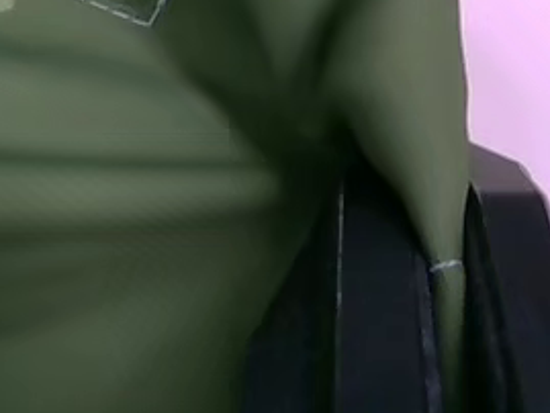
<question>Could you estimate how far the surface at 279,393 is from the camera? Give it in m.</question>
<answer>approx. 0.063 metres</answer>
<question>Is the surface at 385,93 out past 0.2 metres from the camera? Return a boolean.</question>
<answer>false</answer>
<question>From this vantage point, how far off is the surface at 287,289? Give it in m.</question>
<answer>approx. 0.069 metres</answer>
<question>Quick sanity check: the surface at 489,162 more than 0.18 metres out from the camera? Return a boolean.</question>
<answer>false</answer>
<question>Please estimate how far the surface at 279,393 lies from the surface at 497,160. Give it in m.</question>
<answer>approx. 0.030 metres</answer>
